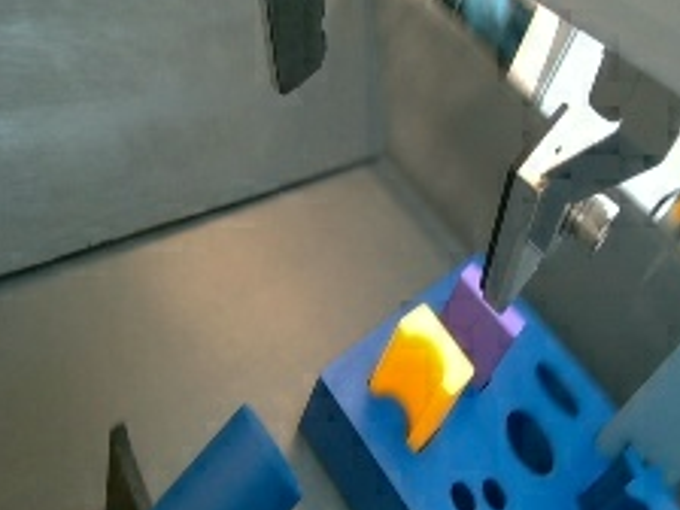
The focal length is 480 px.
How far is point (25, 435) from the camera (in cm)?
27.3
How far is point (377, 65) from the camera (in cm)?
60.7
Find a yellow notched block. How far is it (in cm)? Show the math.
Location: (420, 365)
Opposite edges: (392, 397), (458, 348)
Apparent span = √((458 − 392)² + (397 − 348)²) = 82 px
Actual span ≈ 5.7 cm
Depth = focal length × actual span ÷ apparent span = 480 × 5.7 ÷ 82 = 33.4 cm
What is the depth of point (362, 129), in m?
0.586
